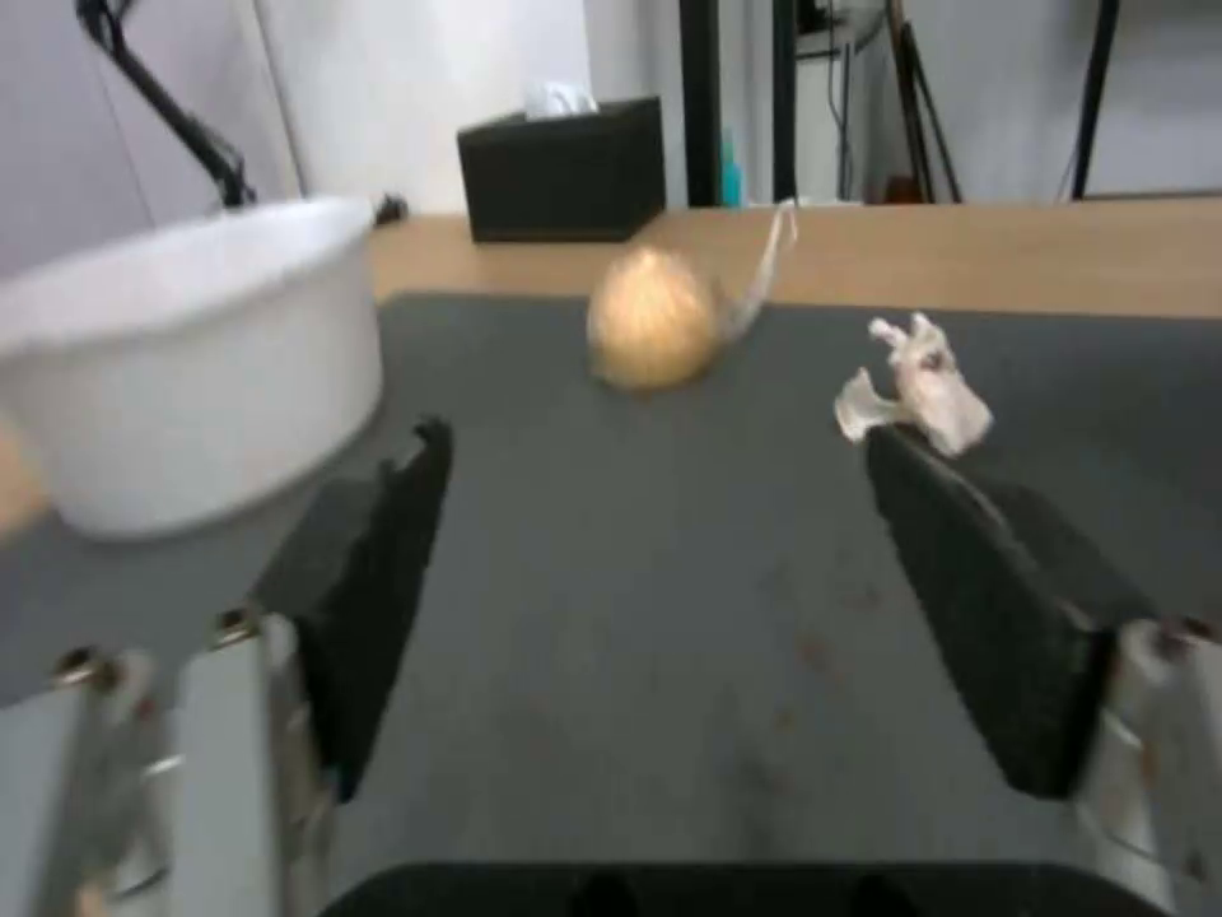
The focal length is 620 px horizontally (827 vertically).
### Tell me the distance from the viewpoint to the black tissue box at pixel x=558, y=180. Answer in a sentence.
In this image, the depth of the black tissue box at pixel x=558, y=180 is roughly 65.7 cm.

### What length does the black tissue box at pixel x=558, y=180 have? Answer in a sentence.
The physical length of the black tissue box at pixel x=558, y=180 comes to roughly 22.6 cm.

